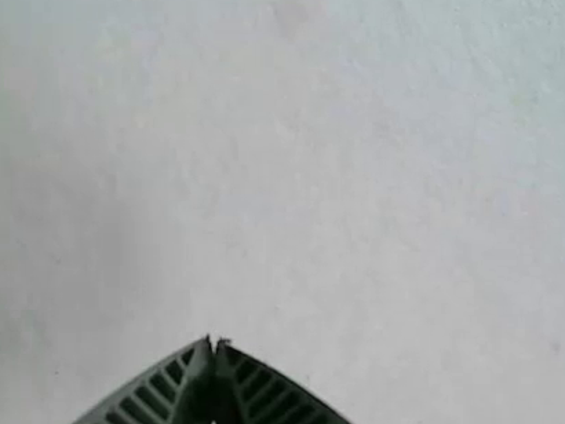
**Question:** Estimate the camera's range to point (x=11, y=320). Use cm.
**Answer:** 15.6 centimeters

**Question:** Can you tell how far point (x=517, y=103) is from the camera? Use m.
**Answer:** 0.261 meters

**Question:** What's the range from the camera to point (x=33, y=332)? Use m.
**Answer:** 0.157 meters

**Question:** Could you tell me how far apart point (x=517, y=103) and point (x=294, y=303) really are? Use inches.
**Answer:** 5.4 inches

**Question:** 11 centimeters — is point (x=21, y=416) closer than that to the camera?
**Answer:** No

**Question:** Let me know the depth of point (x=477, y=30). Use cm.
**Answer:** 26.8 centimeters

